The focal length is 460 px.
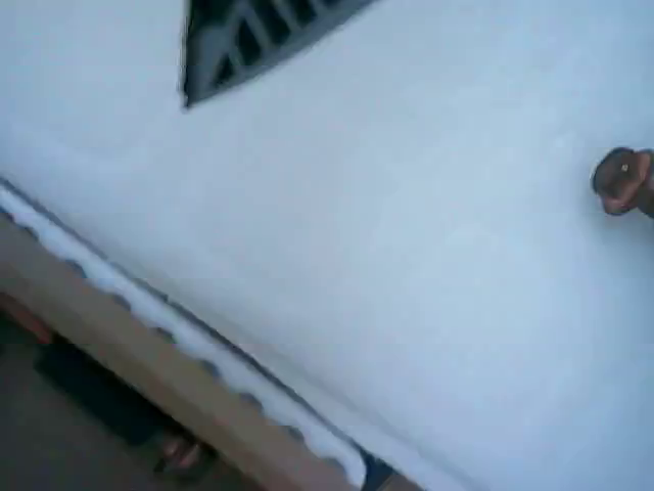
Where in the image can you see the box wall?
[124,358]

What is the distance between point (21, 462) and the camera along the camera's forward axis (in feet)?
0.88
